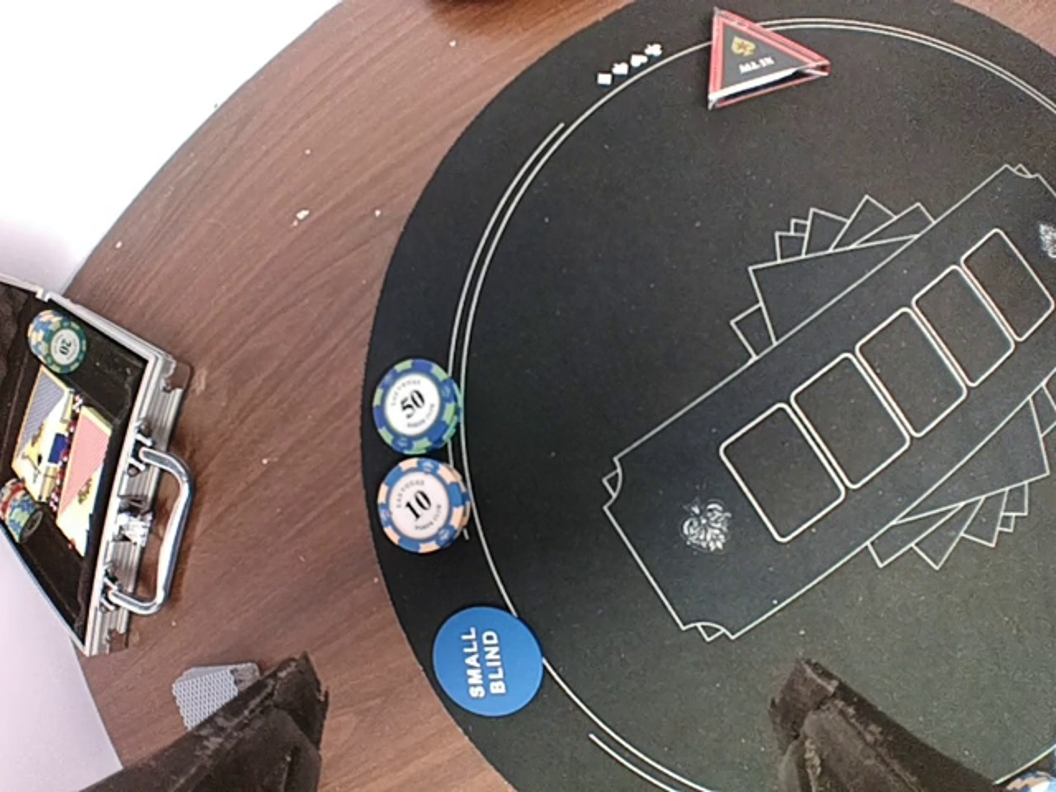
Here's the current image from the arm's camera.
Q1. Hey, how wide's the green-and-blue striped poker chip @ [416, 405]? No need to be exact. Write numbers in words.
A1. forty millimetres

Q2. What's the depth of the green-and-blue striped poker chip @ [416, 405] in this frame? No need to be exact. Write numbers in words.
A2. two hundred thirty-four millimetres

